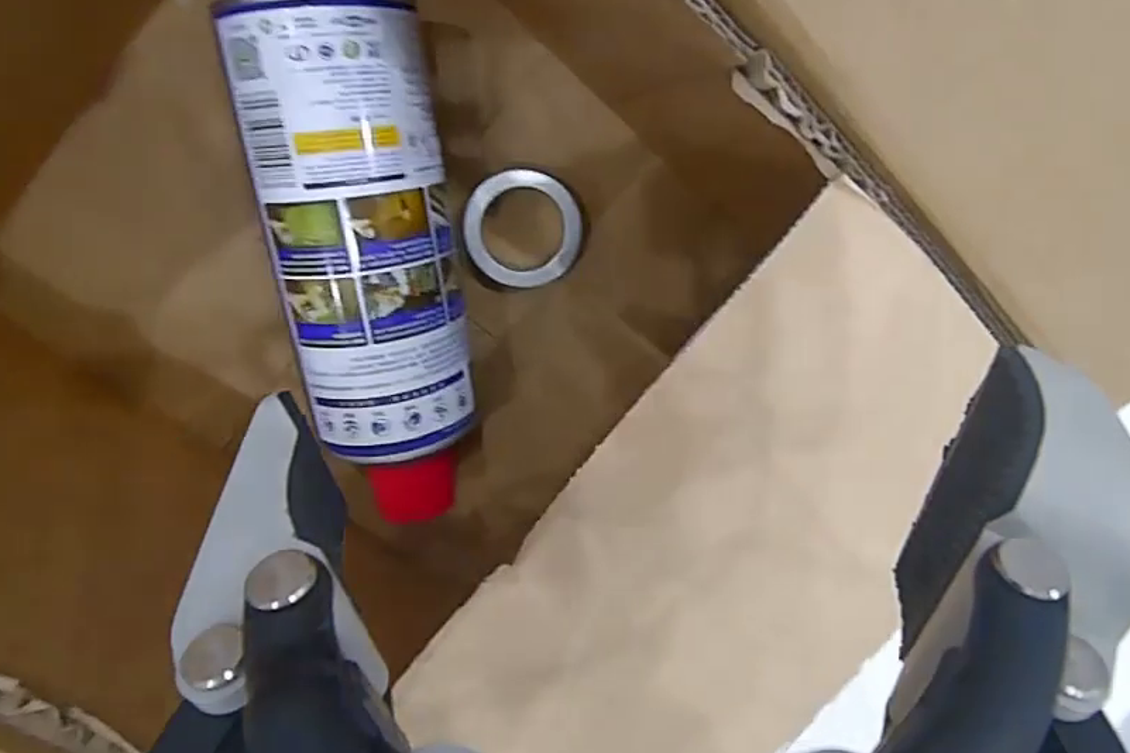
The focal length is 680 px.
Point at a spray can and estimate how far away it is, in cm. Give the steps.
Location: (353, 230)
Endpoints: (273, 269), (453, 234)
Span in pixels = sqrt((453 - 273)^2 + (269 - 234)^2) = 183 px
True span ≈ 6.2 cm
Depth = focal length * true span / span in pixels = 680 * 6.2 / 183 = 23.0 cm
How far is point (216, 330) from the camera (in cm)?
27.8
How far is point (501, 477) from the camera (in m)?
0.330
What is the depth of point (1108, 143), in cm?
17.2
